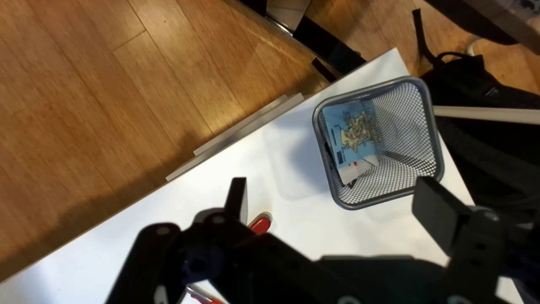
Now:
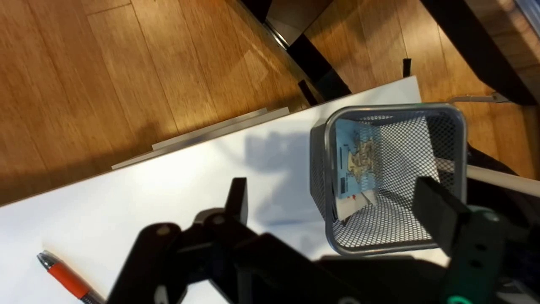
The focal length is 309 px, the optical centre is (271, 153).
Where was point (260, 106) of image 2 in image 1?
[281, 93]
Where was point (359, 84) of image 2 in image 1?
[372, 48]
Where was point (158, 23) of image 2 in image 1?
[173, 41]
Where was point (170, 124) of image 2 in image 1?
[204, 129]
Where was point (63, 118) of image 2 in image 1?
[115, 145]
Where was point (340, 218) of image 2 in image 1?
[344, 183]
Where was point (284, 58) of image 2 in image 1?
[293, 43]
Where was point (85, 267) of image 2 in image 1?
hidden
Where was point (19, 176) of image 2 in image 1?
[94, 201]
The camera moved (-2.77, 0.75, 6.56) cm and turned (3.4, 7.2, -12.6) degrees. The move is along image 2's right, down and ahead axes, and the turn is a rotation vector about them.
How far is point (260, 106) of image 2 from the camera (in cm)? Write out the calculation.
In image 1: (281, 93)
Lens distortion: small
With the camera's turn undone = (281, 93) rotated by (-3.4, -7.2, 12.6) degrees = (253, 111)
Shift in x = 253 − 260 = -7 px, too small to triangulate
Estimated depth ≈ 103.8 cm
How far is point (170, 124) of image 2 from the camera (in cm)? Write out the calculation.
In image 1: (204, 129)
Lens distortion: small
With the camera's turn undone = (204, 129) rotated by (-3.4, -7.2, 12.6) degrees = (168, 128)
Shift in y = 128 − 124 = 4 px, too small to triangulate
Estimated depth ≈ 100.3 cm
